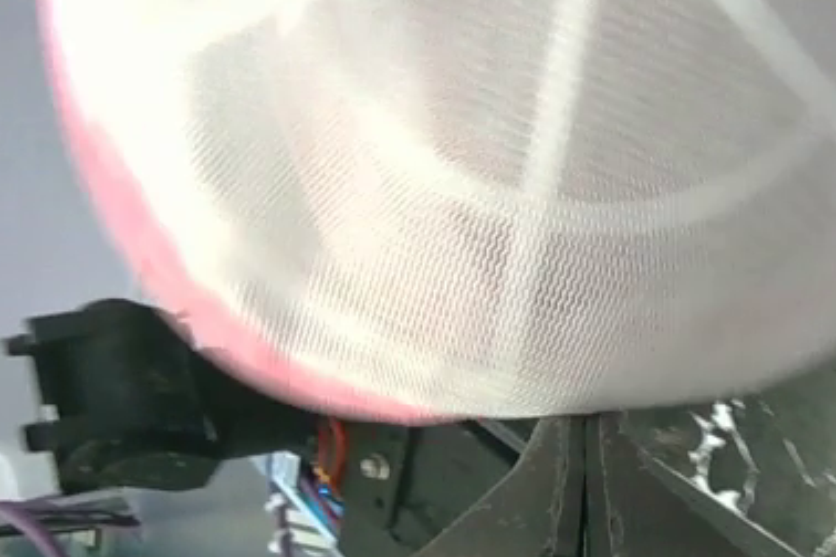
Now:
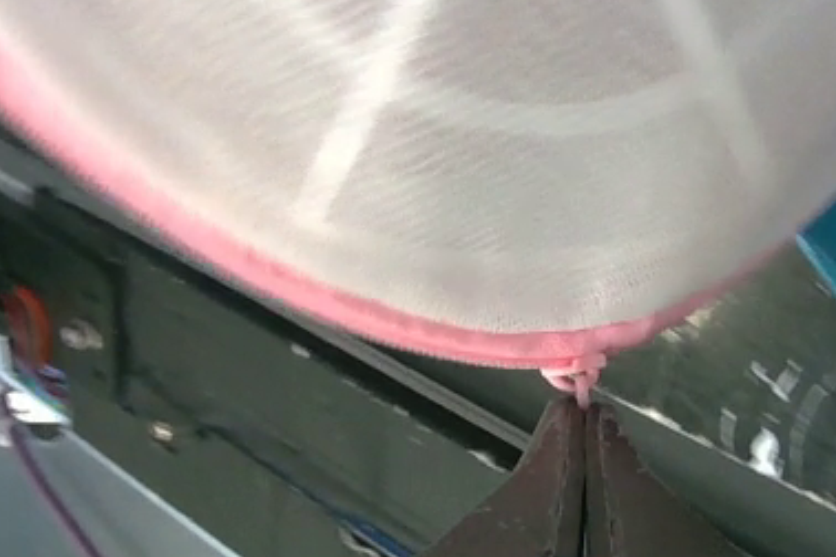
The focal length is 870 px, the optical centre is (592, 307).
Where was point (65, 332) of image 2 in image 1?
[364, 463]
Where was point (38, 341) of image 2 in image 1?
[334, 466]
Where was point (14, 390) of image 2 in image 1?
[293, 505]
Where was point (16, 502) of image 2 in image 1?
out of view
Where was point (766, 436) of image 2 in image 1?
out of view
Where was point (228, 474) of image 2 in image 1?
out of view
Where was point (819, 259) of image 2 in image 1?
out of view
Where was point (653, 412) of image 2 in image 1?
out of view
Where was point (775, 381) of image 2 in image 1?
out of view
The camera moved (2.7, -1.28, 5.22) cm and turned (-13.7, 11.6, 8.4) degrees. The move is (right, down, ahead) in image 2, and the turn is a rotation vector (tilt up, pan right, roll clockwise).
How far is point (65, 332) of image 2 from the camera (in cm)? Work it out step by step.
In image 1: (364, 463)
Lens distortion: small
Without the rotation = (364, 463) rotated by (13.7, -11.6, -8.4) degrees = (181, 304)
Shift in x = 181 - 65 = 116 px
Pixels from centre = 181 - 592 = -411 px
Depth = (focal length * move right - pixels from centre * move ahead) / shift = (870 * 2.7 - (-411) * 5.22) / 116 = (2349 - (-2145.42)) / 116 = 4494.42 / 116 = 38.7 cm
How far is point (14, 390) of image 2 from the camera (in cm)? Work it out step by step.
In image 1: (293, 505)
Lens distortion: too large to triangulate
Estimated depth ≈ 45.0 cm
